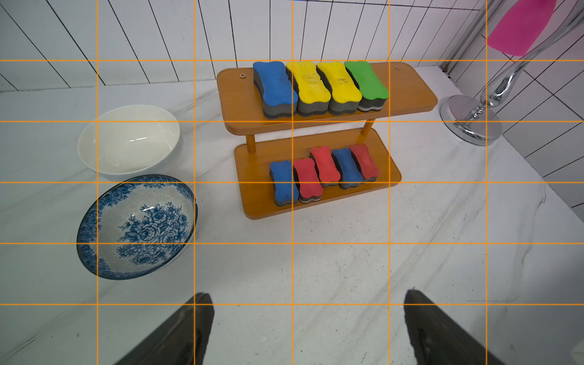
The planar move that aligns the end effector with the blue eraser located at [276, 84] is 3 cm left and 8 cm up.
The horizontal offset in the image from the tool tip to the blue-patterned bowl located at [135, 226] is 22 cm left.
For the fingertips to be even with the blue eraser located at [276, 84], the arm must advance 18 cm.
